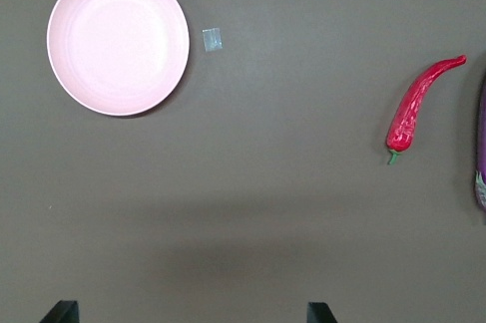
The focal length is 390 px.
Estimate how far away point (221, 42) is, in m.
0.54
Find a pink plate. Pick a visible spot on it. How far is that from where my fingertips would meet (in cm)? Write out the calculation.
Where the fingertips would meet: pixel (194, 310), depth ≈ 16.4 cm
Pink plate: pixel (117, 30), depth ≈ 54.4 cm
Forward = object depth - fingertip depth = 54.4 - 16.4 = 38.0 cm
Right of the fingertips ≈ -13.3 cm
Down from the fingertips ≈ -25.2 cm
Straight-line distance = sqrt(forward^2 + right^2 + down^2) = sqrt(38.0^2 + (-13.3)^2 + (-25.2)^2) = 47.5 cm
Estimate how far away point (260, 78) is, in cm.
54.7
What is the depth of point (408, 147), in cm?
52.9
